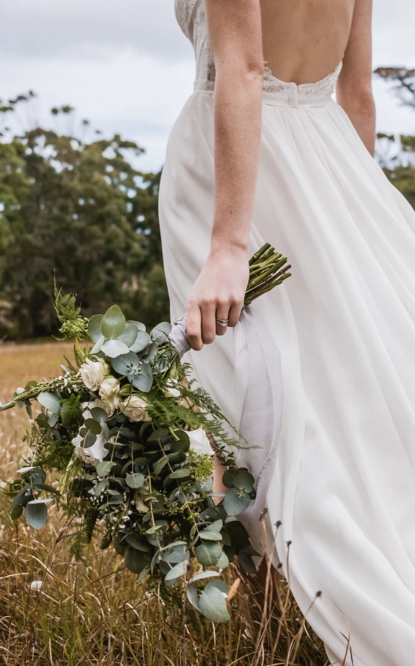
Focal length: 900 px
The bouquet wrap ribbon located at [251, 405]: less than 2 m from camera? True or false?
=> True.
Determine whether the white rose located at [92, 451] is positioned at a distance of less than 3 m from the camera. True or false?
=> True.
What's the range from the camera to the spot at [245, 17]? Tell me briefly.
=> About 1.45 m from the camera.
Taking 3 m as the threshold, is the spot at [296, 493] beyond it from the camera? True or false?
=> False.
